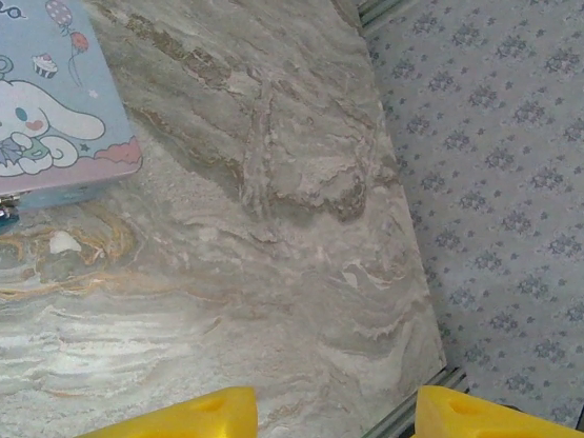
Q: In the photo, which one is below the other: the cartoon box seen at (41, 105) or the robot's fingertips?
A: The robot's fingertips.
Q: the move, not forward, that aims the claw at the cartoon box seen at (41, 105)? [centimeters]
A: Left: 18.5 cm, up: 4.5 cm.
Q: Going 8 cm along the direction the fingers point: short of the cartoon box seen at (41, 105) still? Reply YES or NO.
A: YES.
